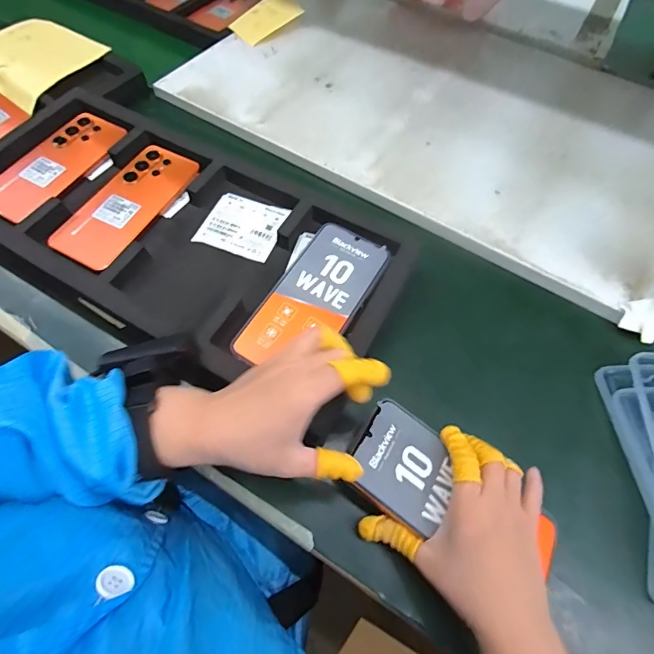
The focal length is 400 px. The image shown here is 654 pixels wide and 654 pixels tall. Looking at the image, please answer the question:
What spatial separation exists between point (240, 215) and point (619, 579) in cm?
47.2

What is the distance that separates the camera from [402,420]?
34.9 centimetres

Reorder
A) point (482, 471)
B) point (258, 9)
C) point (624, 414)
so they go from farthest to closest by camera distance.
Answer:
1. point (258, 9)
2. point (624, 414)
3. point (482, 471)

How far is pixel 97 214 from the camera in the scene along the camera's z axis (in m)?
0.40

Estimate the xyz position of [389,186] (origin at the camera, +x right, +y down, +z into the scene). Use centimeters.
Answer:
(7.7, -17.9, 48.9)

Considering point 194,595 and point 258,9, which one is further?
point 258,9

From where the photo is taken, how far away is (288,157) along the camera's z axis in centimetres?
50.5

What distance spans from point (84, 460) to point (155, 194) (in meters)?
0.30

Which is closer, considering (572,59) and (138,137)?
(138,137)

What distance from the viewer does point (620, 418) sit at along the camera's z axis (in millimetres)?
404

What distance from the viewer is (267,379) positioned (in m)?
0.27

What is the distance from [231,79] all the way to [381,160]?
274mm

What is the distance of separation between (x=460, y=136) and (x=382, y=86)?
14.8 centimetres

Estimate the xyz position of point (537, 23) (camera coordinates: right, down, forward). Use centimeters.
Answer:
(38.3, -55.9, 70.7)

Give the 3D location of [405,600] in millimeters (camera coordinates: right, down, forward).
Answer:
(59, 210, 333)

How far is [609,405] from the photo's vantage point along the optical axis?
41.1 cm

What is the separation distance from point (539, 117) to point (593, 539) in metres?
0.53

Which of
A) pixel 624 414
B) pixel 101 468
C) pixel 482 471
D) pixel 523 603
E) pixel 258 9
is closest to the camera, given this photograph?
pixel 101 468

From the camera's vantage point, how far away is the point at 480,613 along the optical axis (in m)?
0.28

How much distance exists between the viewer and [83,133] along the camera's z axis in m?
0.45

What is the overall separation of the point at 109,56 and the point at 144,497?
0.63m

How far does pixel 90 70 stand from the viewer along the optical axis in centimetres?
53.6

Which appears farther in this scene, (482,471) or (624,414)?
(624,414)
